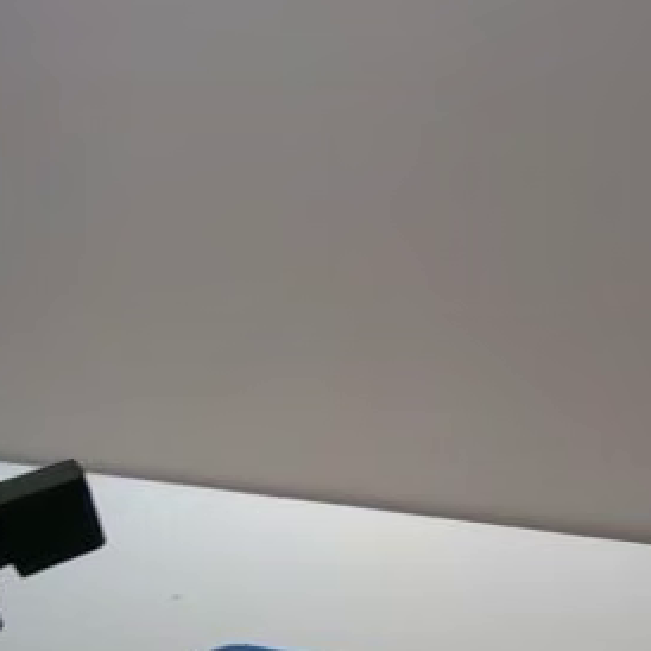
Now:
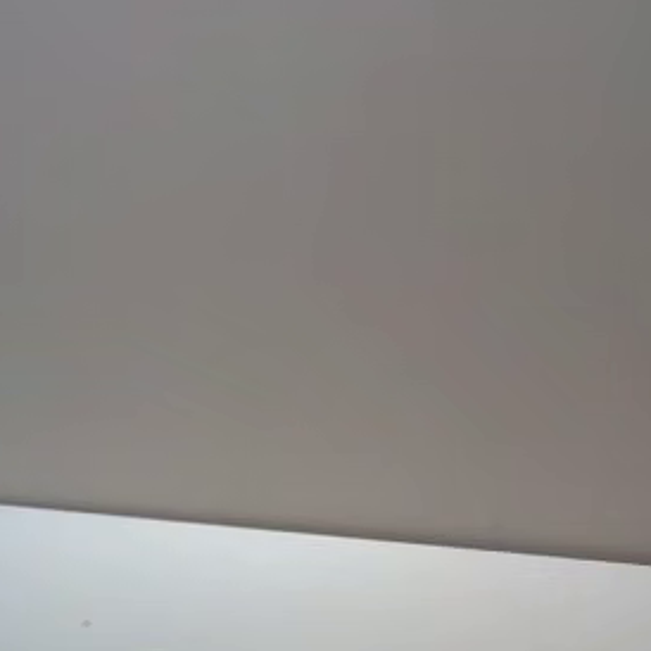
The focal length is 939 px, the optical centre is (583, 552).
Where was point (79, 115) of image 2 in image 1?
[181, 85]
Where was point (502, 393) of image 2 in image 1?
[600, 375]
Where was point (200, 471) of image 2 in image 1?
[290, 449]
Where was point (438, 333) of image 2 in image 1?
[536, 312]
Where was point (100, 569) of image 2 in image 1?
[191, 544]
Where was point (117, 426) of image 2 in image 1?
[209, 401]
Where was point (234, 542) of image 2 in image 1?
[322, 522]
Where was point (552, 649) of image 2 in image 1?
[648, 643]
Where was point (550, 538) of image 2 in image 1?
[643, 526]
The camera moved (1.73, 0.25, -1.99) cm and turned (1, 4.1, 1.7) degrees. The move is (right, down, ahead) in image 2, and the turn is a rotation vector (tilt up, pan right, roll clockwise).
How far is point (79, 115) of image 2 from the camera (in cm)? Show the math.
Same point in image 1: (181, 85)
Lens distortion: too large to triangulate
Depth ≈ 55.6 cm
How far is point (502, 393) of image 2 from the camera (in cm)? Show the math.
Same point in image 1: (600, 375)
Lens distortion: small
Corrected for the turn = (600, 375) rotated by (-1, -4.1, -1.7) degrees = (528, 392)
Disparity in x = 528 - 502 = 26 px
Pixels from centre = 528 - 583 = -55 px
Depth = (focal length · move right - pixels from centre · move ahead) / disparity = (939 · 1.73 - (-55) · (-1.99)) / 26 = (1624.47 - 109.45) / 26 = 1515.02 / 26 = 58.3 cm
